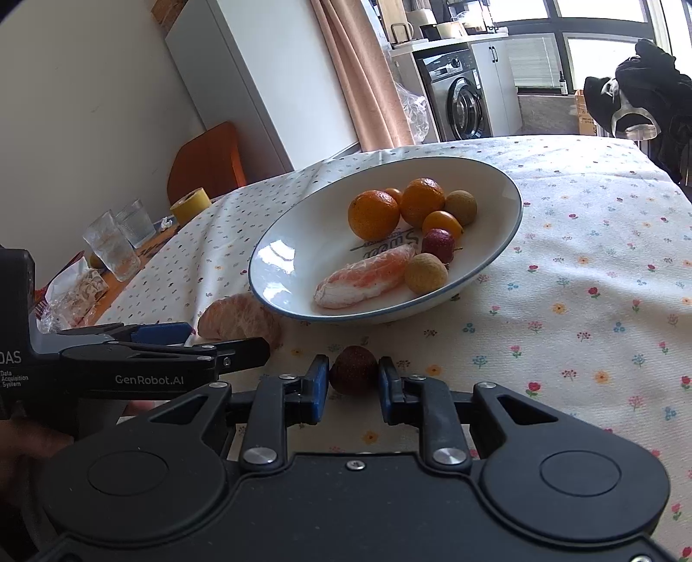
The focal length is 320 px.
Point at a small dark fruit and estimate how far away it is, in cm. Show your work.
Location: (354, 368)
Edges: (351, 395), (356, 345)
Span in the image = √((356 − 351)² + (395 − 345)²) = 50 px
Physical span ≈ 2.2 cm
Depth = focal length × physical span / span in the image = 320 × 2.2 / 50 = 14.1 cm
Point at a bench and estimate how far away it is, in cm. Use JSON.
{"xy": [584, 303], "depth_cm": 15.1}
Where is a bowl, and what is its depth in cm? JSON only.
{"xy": [303, 303], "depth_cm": 22.2}
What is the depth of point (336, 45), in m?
0.965
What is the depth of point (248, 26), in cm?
74.8
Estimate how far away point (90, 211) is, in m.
0.964
